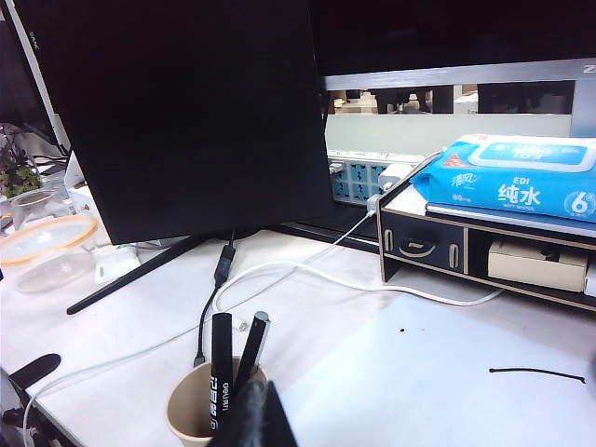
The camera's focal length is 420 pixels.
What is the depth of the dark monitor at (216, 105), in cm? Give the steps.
Physical size: about 35.0 cm
Opposite edges: (63, 122), (317, 95)
Apparent size = sqrt((317 - 63)^2 + (122 - 95)^2) = 255 px
Depth = focal length * physical size / apparent size = 420 * 35.0 / 255 = 57.6 cm
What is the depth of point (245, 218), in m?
0.66
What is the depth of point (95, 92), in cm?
56.6
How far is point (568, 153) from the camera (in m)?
0.43
